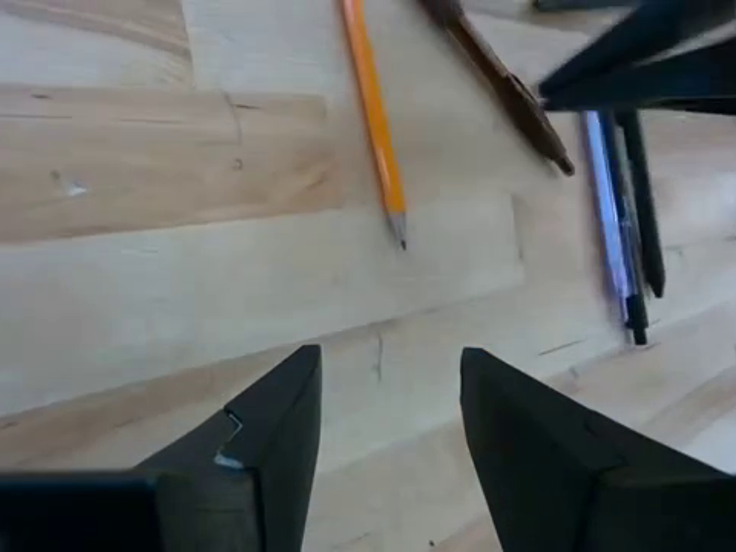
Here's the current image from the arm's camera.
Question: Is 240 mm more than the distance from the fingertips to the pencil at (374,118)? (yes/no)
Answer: Yes.

